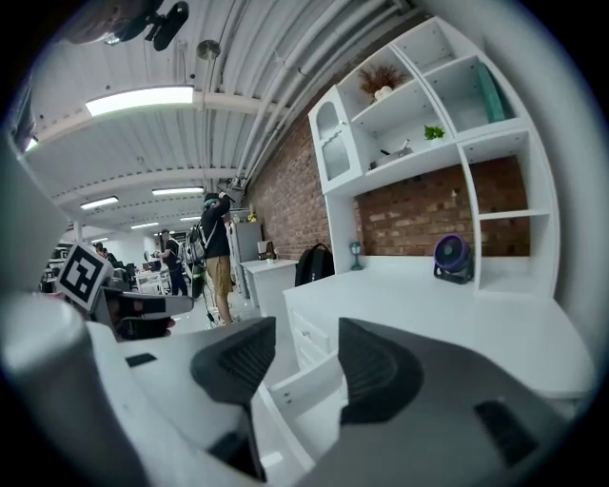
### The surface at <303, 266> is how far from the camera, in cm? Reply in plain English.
Looking through the camera, the surface at <303, 266> is about 108.8 centimetres away.

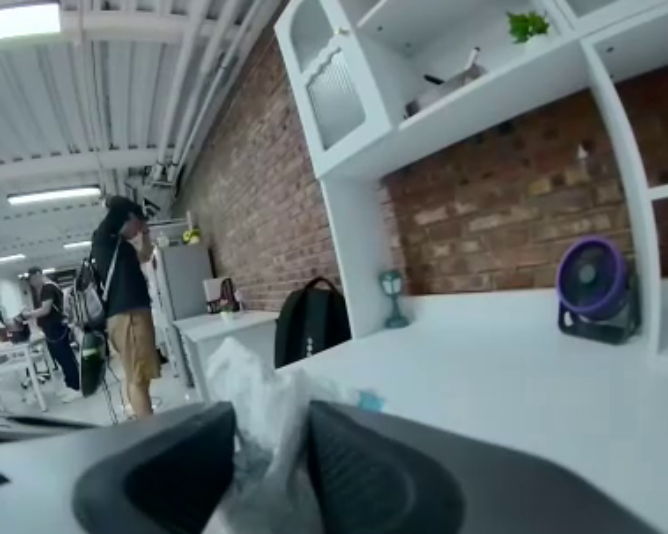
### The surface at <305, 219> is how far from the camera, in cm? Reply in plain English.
Looking through the camera, the surface at <305, 219> is about 139.0 centimetres away.

